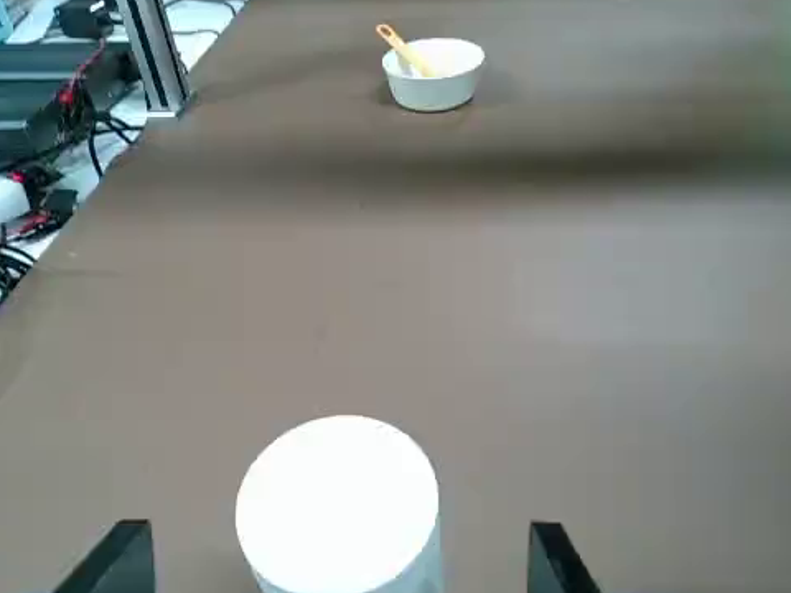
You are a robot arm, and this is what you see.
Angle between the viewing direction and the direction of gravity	49 deg
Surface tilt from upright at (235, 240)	90 deg
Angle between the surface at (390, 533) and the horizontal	4 deg
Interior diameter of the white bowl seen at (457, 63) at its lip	10.3 centimeters
